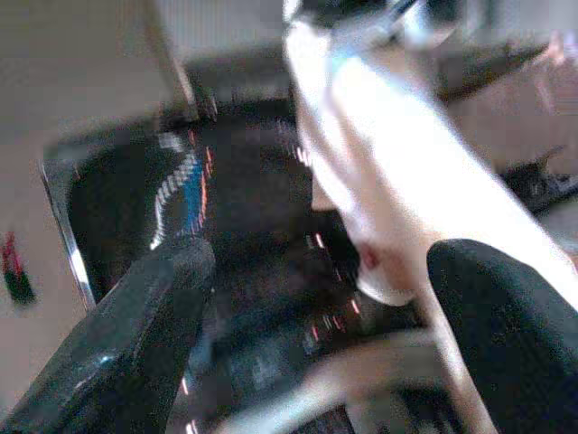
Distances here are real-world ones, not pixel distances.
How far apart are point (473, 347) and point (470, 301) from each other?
10 millimetres

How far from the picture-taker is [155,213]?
20.65 inches

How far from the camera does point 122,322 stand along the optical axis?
0.063 m

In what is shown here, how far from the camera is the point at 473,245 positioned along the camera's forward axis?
0.091 metres

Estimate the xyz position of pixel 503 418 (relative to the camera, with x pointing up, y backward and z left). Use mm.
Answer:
(-40, -72, -42)

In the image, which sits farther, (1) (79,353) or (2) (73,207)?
(2) (73,207)

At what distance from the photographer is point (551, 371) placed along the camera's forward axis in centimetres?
6.0

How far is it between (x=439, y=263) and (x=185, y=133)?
49.9 cm

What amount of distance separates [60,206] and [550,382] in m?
0.540

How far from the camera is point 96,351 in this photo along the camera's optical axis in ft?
0.190

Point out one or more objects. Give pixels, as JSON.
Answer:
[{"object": "garment", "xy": [406, 171]}]

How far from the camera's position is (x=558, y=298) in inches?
2.65

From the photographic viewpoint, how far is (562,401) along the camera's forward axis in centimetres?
6.0

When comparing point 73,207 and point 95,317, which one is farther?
point 73,207

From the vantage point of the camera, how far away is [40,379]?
2.23 inches

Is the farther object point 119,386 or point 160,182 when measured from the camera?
point 160,182

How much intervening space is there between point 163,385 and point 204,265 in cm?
3.0

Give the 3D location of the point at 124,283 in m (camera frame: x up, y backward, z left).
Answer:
(-0.013, -0.073, 0.034)
